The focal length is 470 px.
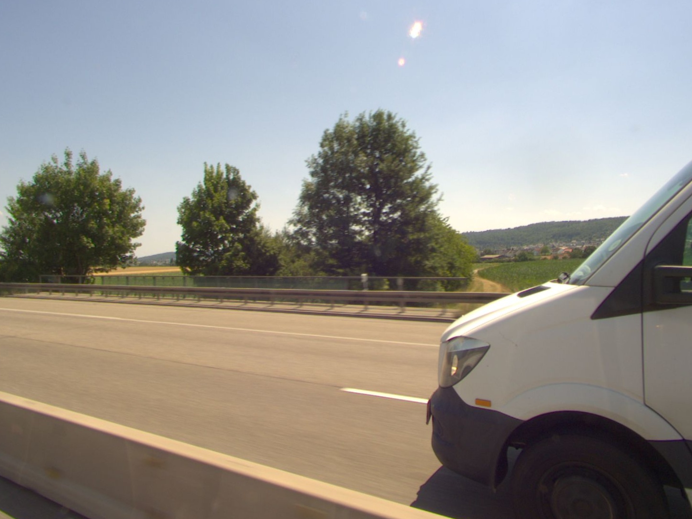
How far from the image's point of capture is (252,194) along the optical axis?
111ft

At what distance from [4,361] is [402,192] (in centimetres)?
2153

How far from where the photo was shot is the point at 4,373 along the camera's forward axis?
689 cm

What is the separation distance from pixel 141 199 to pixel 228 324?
24372 mm

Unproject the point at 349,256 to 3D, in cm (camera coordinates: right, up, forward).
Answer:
(20, 15, 2833)

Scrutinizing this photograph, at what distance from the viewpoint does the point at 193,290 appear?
761 inches

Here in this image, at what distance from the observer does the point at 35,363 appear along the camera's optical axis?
24.9 feet

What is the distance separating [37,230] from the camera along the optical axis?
3355cm

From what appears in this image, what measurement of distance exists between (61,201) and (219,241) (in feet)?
35.5

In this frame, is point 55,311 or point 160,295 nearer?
point 55,311

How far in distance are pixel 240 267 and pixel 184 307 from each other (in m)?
12.6

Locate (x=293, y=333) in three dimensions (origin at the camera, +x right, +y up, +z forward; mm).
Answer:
(-1257, -1713, 11129)

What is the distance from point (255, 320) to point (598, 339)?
40.6ft

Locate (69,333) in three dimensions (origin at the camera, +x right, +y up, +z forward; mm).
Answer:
(-6711, -1736, 11200)

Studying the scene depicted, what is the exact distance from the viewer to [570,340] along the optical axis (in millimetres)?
2683

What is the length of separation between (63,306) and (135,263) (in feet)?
47.4

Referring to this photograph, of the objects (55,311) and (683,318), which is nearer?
(683,318)

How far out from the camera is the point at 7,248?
34033 mm

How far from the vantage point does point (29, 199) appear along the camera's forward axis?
3148 cm

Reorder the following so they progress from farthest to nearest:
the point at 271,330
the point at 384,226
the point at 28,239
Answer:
the point at 28,239
the point at 384,226
the point at 271,330

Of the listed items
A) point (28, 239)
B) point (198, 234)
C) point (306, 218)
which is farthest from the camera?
point (28, 239)

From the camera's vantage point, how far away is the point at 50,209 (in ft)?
98.9

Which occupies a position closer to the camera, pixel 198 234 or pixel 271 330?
pixel 271 330
